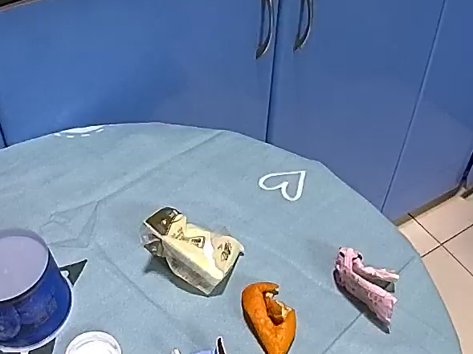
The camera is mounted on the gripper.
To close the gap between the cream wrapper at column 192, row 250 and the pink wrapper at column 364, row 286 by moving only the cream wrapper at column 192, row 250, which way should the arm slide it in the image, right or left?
right
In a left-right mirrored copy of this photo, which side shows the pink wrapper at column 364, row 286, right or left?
left
